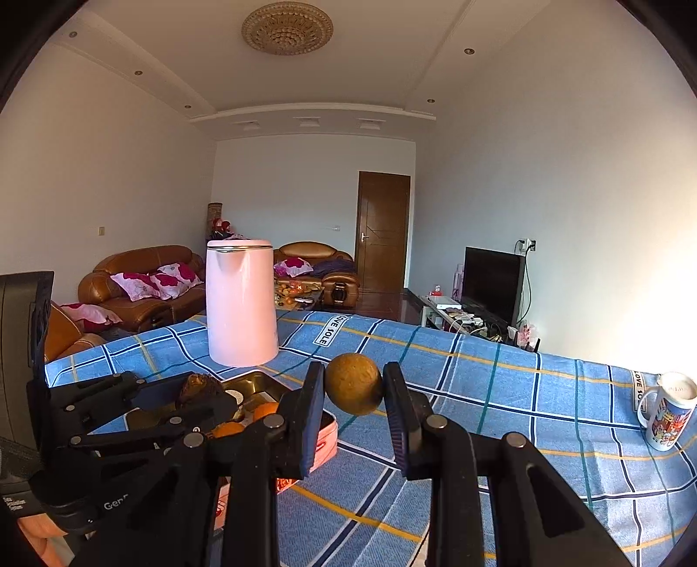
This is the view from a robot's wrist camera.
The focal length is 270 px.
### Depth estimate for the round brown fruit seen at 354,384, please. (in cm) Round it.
~11 cm.

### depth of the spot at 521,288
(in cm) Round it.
~137 cm.

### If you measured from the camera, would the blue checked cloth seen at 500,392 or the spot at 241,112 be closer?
The blue checked cloth seen at 500,392.

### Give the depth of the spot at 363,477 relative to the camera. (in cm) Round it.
~22 cm.

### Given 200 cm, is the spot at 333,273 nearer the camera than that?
No.

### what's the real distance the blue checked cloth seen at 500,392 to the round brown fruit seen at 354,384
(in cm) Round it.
~34 cm.

